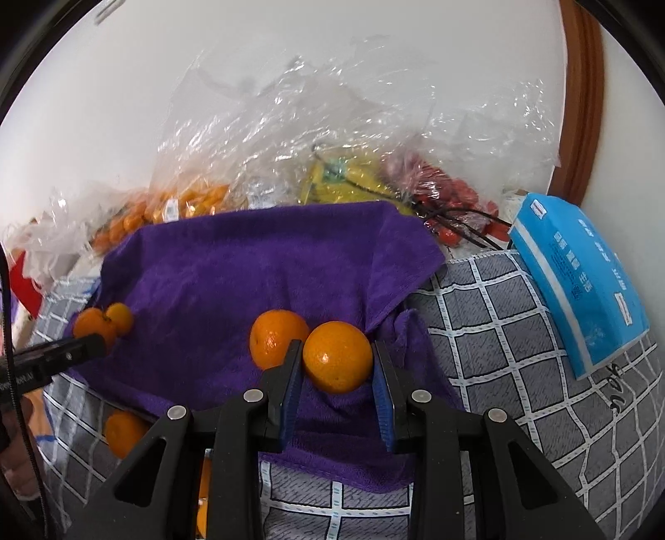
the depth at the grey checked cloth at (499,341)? 15.8 centimeters
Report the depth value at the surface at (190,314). 20.3 centimeters
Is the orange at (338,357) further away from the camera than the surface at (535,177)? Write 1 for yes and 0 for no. 0
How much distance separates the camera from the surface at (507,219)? 24.9 centimeters
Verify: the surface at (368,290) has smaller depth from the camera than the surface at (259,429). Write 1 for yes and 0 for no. 0
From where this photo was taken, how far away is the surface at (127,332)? 18.6 centimeters
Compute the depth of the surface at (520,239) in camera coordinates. 19.4 centimeters
